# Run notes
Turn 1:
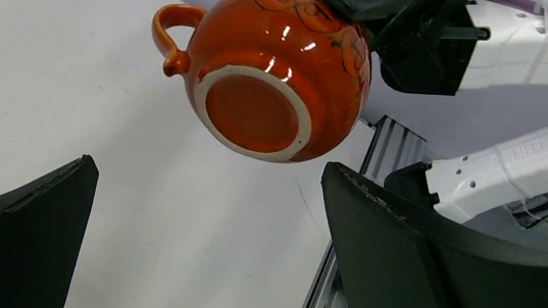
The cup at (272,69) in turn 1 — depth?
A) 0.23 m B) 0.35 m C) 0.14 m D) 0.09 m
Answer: C
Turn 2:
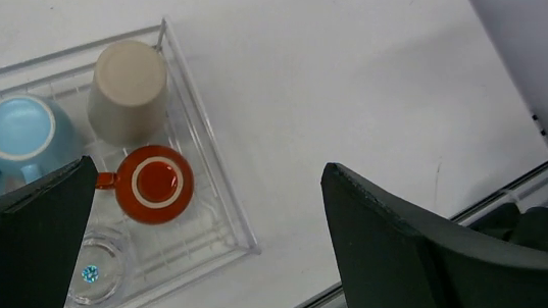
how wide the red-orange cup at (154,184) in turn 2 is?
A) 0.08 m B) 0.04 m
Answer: A
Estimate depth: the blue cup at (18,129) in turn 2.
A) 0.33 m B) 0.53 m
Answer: A
